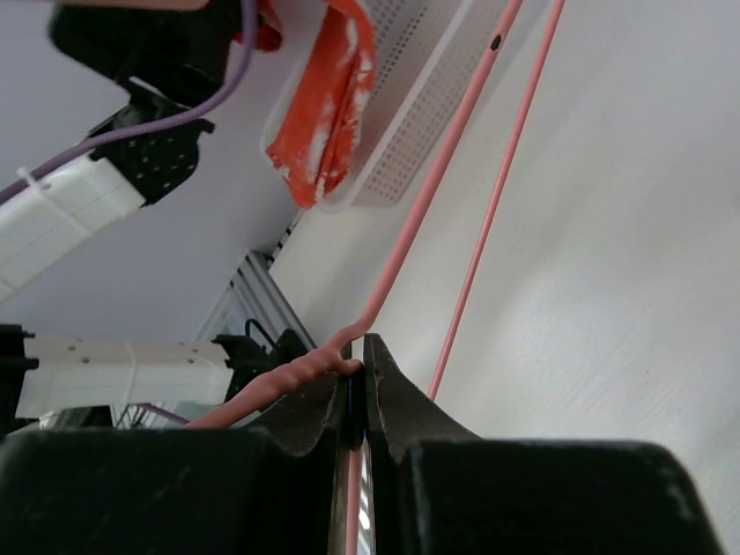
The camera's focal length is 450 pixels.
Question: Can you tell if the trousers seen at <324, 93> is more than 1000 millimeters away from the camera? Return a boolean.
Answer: False

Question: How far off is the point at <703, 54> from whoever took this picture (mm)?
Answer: About 393 millimeters

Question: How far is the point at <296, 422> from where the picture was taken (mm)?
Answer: About 79 millimeters

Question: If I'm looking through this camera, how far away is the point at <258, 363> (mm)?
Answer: About 541 millimeters

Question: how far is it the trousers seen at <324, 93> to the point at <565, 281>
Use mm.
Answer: About 330 millimeters

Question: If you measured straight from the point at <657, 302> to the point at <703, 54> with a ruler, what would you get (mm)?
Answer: About 223 millimeters

